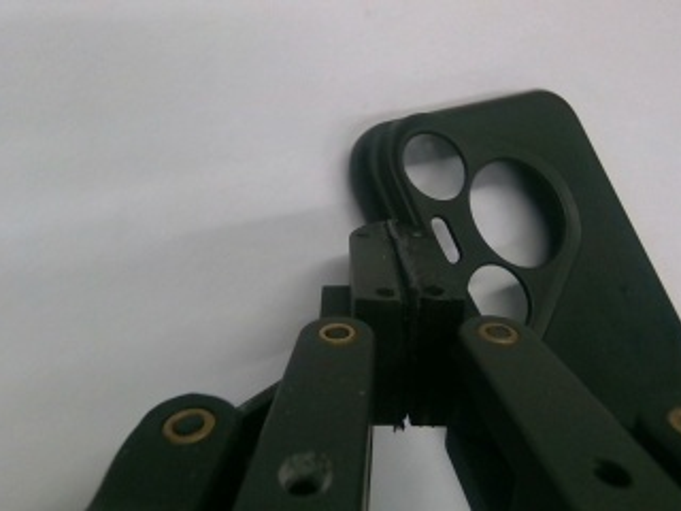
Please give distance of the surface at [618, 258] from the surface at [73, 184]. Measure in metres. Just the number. 0.14
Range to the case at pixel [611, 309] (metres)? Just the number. 0.13
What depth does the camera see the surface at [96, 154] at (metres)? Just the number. 0.10
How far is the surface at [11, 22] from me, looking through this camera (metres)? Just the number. 0.10
